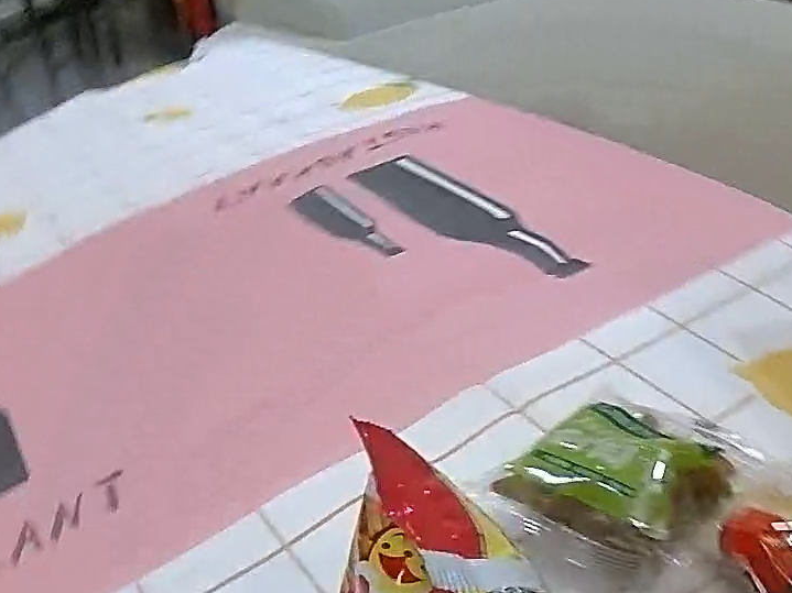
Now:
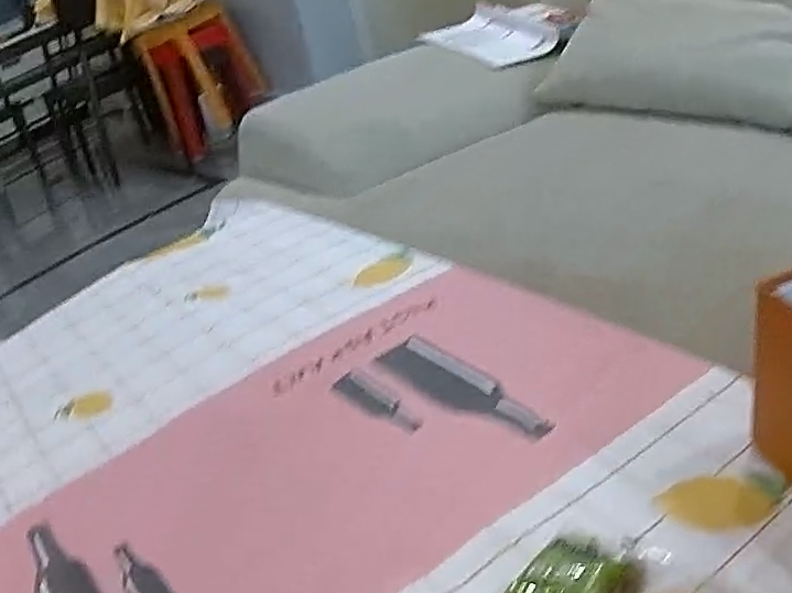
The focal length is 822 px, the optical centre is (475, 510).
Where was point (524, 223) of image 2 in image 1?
[560, 63]
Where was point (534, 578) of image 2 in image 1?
[554, 457]
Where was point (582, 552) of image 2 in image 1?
[632, 429]
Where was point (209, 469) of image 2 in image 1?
[111, 293]
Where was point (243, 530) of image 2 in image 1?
[133, 369]
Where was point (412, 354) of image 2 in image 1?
[402, 172]
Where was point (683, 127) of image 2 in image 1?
[751, 0]
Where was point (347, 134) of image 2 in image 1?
out of view
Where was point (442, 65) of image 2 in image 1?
out of view
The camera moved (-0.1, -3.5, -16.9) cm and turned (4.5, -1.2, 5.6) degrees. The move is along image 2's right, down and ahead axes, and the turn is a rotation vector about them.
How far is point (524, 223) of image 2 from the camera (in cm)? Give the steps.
Match in image 1: (560, 63)
Lens distortion: too large to triangulate
Depth ≈ 80.2 cm
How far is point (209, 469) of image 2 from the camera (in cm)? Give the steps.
Match in image 1: (111, 293)
Lens distortion: too large to triangulate
Depth ≈ 58.0 cm
